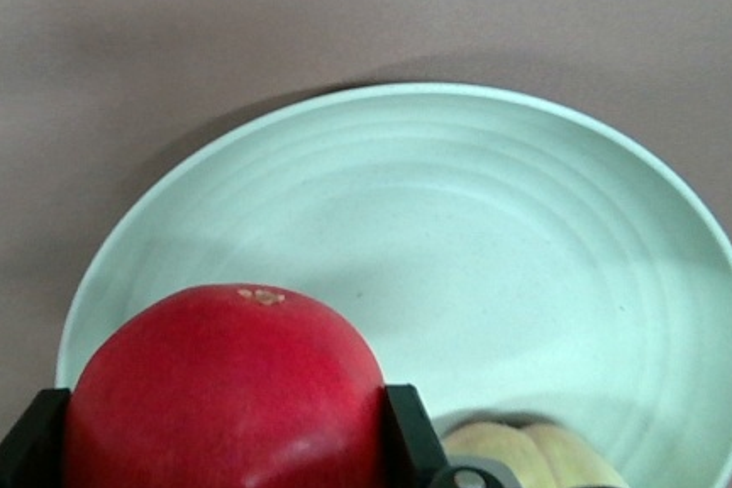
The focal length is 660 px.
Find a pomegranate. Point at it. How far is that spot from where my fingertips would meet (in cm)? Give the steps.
Where the fingertips would meet: at (228, 412), depth ≈ 16.4 cm
Pomegranate: at (224, 454), depth ≈ 11.2 cm
Forward = object depth - fingertip depth = 11.2 - 16.4 = -5.2 cm
Right of the fingertips ≈ 0.3 cm
Down from the fingertips ≈ -1.1 cm
Distance = sqrt(forward^2 + right^2 + down^2) = sqrt((-5.2)^2 + 0.3^2 + (-1.1)^2) = 5.3 cm
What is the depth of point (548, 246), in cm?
21.1
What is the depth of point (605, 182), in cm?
19.5
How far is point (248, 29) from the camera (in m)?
0.195
